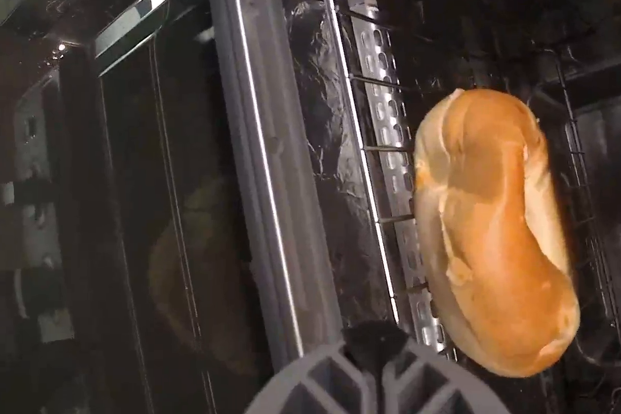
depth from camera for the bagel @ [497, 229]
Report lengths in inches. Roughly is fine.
Somewhere near 6 in.
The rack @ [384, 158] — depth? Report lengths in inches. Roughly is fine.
11 in.
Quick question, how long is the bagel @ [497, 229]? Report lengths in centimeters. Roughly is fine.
About 11 cm.
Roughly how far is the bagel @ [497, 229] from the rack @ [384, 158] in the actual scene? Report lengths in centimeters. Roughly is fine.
About 13 cm apart.
